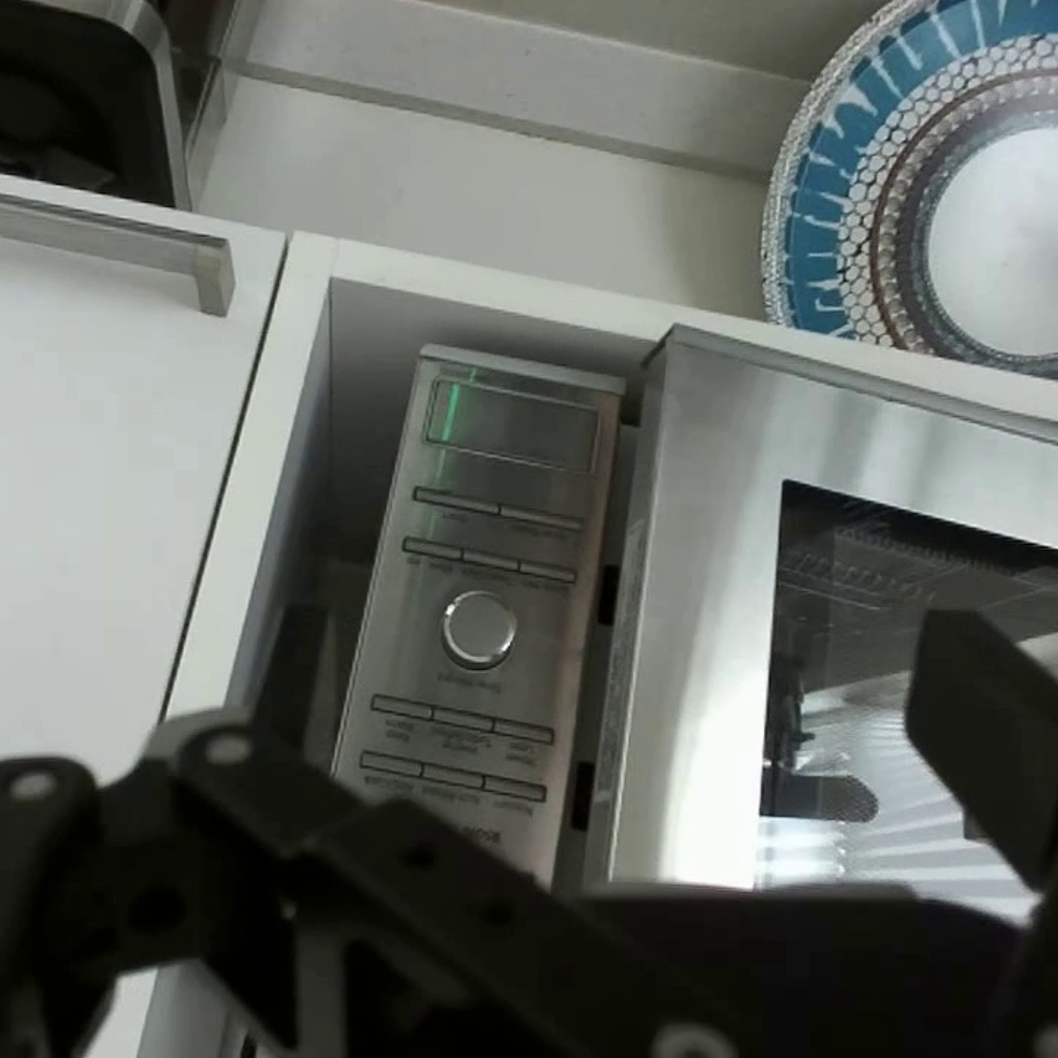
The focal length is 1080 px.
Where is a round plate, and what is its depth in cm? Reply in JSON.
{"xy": [1049, 235], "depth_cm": 77.3}
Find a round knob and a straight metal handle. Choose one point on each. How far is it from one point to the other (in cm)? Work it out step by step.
Round knob: pixel (478, 631), depth ≈ 39.4 cm
Straight metal handle: pixel (6, 229), depth ≈ 39.9 cm
Gap across the image ≈ 22.9 cm
Depth gap = 39.9 - 39.4 = 0.5 cm
Straight-line distance = √(gap across the image² + depth gap²) = √(22.9² + 0.5²) = 22.9 cm
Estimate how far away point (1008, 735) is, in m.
0.135
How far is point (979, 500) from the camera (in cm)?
39.6
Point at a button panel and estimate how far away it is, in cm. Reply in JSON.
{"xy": [484, 485], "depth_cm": 41.7}
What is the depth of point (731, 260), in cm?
85.0
